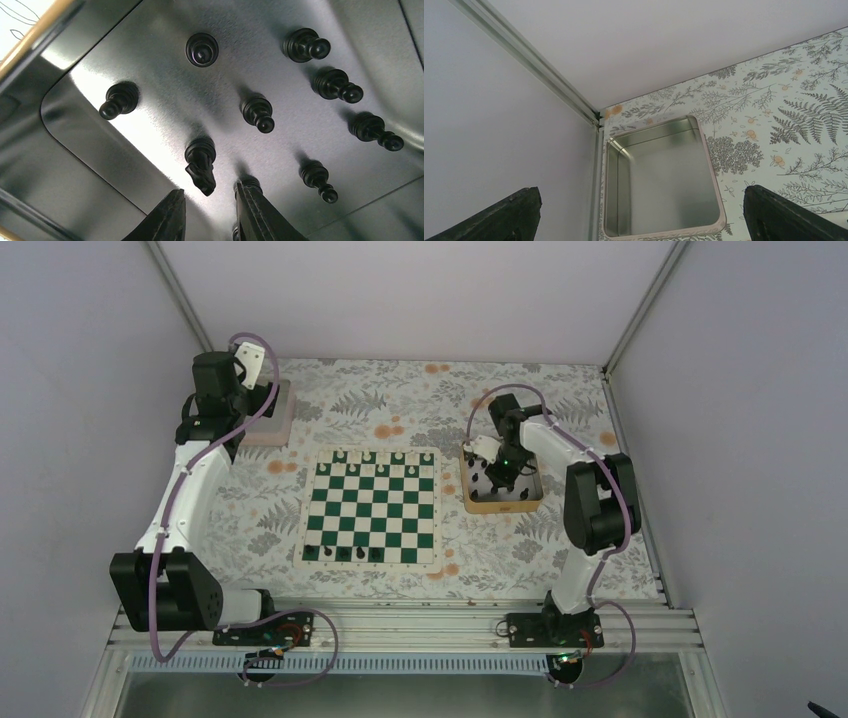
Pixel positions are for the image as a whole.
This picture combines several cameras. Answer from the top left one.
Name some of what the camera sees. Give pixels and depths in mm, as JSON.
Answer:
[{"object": "black knight", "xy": [201, 164], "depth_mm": 110}]

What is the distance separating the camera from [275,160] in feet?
0.438

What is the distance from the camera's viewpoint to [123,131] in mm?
122

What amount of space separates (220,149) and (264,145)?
0.084 ft

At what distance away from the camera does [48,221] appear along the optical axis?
9.5 centimetres

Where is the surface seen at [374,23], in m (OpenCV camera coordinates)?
(0.078, -0.047, 0.105)

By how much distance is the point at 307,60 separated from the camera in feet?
0.346

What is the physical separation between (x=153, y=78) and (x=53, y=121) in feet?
0.201

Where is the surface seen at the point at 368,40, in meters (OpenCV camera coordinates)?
(0.077, -0.040, 0.108)

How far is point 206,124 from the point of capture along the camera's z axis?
0.122 metres

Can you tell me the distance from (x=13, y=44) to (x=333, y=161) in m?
0.187

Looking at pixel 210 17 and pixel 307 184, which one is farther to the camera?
pixel 307 184

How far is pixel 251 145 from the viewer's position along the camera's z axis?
12.9 cm

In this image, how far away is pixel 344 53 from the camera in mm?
110

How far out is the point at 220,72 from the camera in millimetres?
112

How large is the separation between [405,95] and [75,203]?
20.9cm

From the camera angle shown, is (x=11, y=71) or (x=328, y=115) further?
(x=328, y=115)

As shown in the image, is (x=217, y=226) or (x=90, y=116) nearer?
(x=90, y=116)
